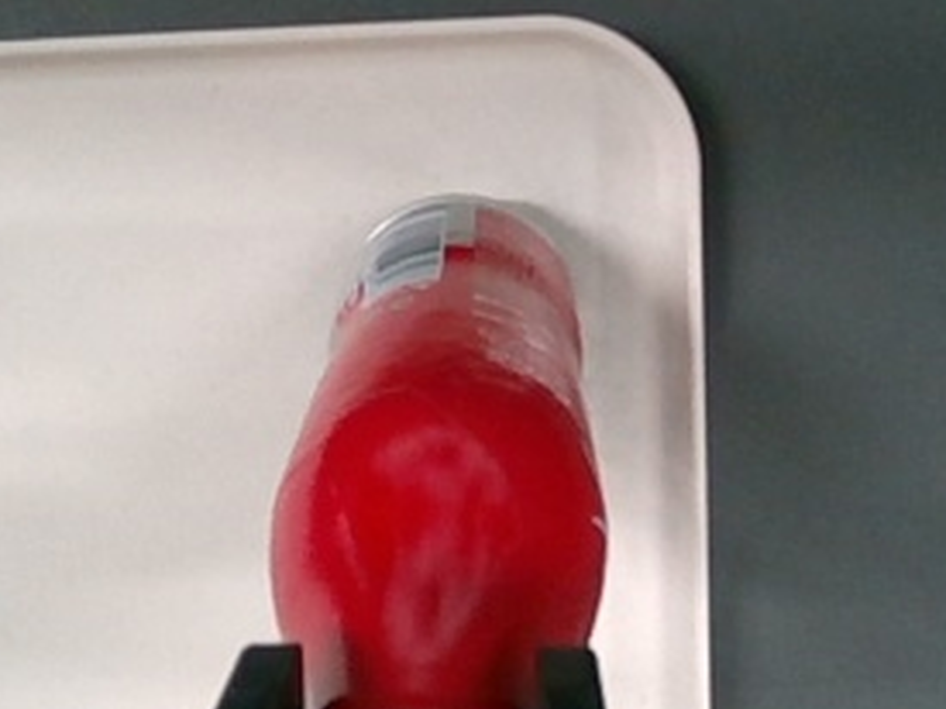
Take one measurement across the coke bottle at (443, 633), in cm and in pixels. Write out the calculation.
Actual span: about 4.1 cm
Opposite edges: (283, 633), (589, 633)
Span in the image = 589 - 283 = 306 px
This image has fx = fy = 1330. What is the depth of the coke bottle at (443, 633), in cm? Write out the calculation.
Distance from the camera = focal length * actual span / span in the image = 1330 * 4.1 / 306 = 17.8 cm
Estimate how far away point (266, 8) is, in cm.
30.8
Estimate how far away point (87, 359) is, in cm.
32.1
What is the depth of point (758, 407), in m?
0.310
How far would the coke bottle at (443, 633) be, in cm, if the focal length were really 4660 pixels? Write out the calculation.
Distance from the camera = focal length * actual span / span in the image = 4660 * 4.1 / 306 = 62.4 cm
